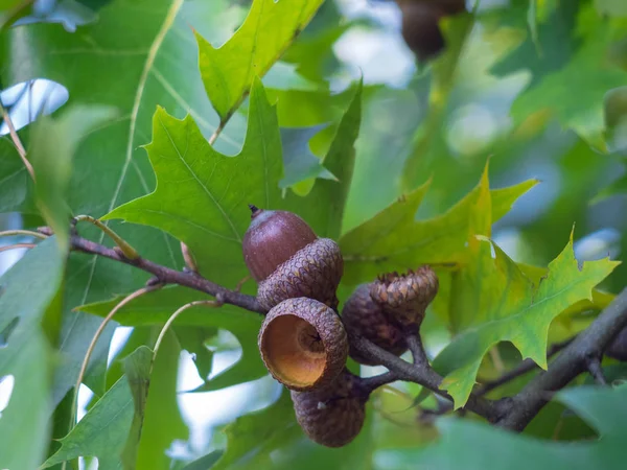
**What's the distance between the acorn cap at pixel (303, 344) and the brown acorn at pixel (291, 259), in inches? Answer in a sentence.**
That's roughly 0.7 inches.

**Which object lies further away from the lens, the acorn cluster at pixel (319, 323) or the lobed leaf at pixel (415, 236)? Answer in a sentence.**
I'd go with the lobed leaf.

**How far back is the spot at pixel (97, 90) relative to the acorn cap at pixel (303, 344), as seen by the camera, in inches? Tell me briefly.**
Roughly 2.4 inches farther from the camera.

